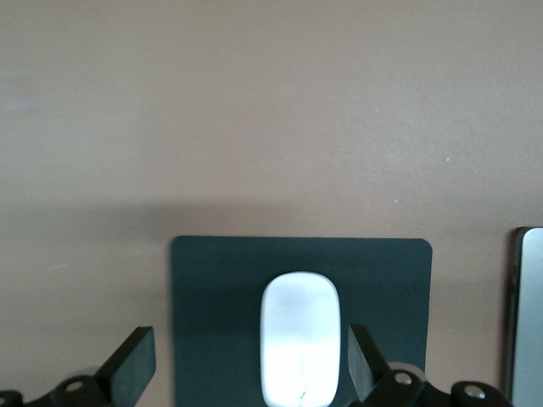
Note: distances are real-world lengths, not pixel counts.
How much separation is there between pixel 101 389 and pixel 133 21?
24.6cm

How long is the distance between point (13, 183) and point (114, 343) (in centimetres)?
15.1

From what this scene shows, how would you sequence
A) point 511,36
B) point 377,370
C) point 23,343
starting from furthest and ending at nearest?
point 23,343 > point 511,36 > point 377,370

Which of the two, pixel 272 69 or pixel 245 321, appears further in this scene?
pixel 245 321

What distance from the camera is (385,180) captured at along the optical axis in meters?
0.25

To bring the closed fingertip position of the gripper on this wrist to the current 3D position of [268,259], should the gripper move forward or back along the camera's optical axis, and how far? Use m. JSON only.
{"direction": "forward", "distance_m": 0.096}

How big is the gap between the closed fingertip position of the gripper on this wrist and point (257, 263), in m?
0.10

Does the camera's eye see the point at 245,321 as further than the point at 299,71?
Yes

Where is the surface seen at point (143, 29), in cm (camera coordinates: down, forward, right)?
(-13.3, 24.4, -9.7)

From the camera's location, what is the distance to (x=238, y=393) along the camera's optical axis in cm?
27.2

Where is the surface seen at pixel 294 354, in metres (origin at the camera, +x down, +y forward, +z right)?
(0.113, 0.251, 0.016)

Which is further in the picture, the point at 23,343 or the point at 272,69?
the point at 23,343

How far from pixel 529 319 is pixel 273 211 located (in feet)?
0.71

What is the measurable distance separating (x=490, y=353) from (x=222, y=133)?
0.913 ft

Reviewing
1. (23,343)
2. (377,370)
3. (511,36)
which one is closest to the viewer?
(377,370)

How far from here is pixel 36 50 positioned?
24.6 cm

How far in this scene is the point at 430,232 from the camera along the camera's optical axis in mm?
256

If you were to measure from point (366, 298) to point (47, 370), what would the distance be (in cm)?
27.1

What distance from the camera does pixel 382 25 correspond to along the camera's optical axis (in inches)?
9.48

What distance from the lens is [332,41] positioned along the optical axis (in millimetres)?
243

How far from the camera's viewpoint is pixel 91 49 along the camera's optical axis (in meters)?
0.25

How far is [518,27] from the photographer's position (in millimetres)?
240

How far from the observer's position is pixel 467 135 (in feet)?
0.81

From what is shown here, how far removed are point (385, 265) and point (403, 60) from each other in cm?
15.7

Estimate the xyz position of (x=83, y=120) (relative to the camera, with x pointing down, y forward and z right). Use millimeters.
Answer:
(-67, 251, -147)

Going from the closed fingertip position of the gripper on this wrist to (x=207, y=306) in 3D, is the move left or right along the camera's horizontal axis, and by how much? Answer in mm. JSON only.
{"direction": "left", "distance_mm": 43}

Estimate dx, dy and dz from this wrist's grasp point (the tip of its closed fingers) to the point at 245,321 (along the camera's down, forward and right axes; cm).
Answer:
(3.1, 10.1, -1.3)
